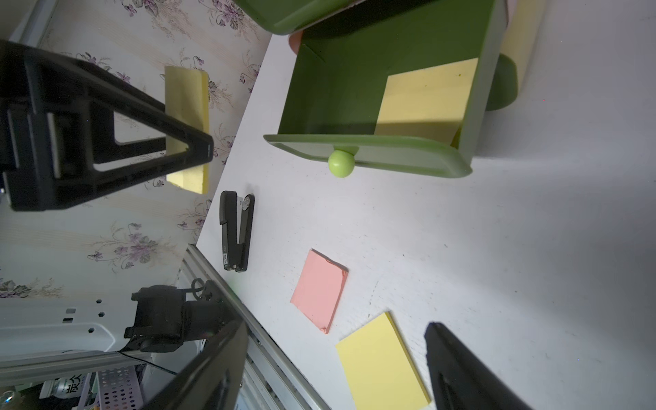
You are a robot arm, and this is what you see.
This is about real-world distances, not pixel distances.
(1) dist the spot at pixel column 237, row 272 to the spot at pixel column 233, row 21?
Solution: About 64.8 cm.
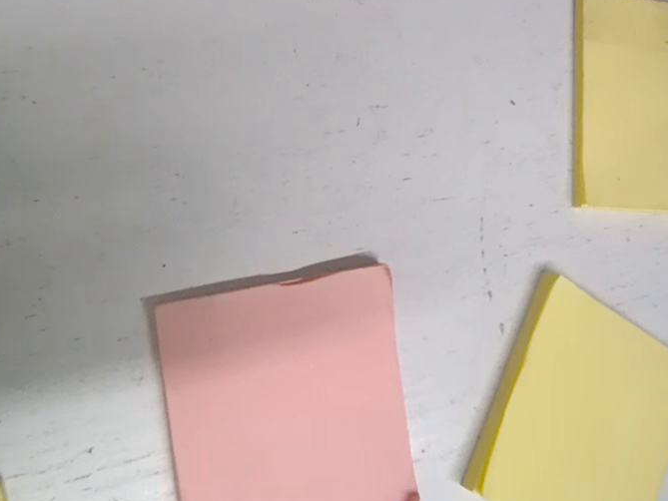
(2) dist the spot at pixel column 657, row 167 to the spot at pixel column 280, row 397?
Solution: About 17.2 cm.
